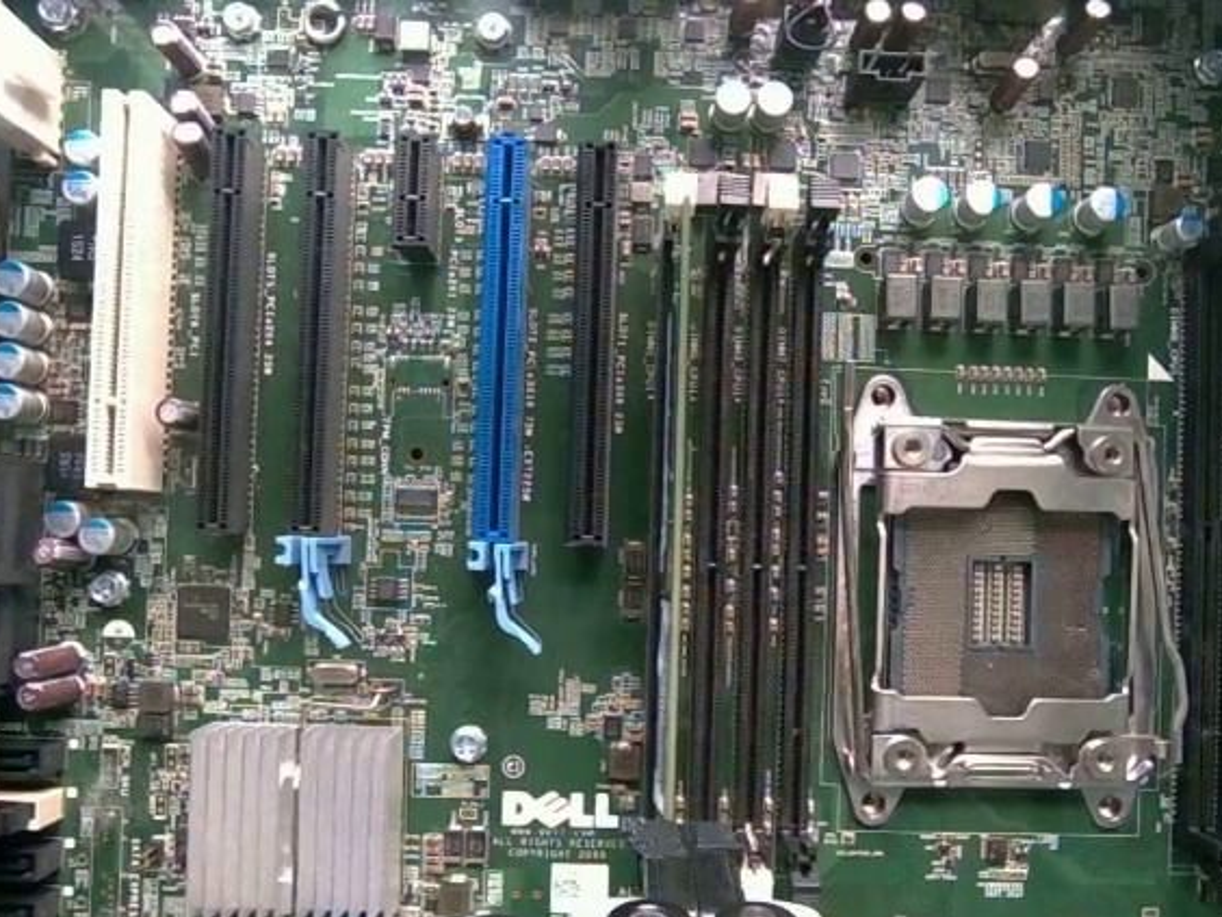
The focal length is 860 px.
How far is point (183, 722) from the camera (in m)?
0.19
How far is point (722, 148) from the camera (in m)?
0.20
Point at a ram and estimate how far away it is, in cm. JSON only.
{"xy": [666, 497], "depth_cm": 19.3}
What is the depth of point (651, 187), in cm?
19.8
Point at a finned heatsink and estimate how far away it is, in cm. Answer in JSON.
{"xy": [295, 814], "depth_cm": 18.7}
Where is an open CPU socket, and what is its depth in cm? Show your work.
Position in the image: (1004, 588)
Opposite edges: (1009, 423), (1009, 788)
Size in pixels = 788 − 423 = 365 px
Actual size ≈ 8.4 cm
Distance from the camera = focal length × actual size / size in pixels = 860 × 8.4 / 365 = 19.8 cm
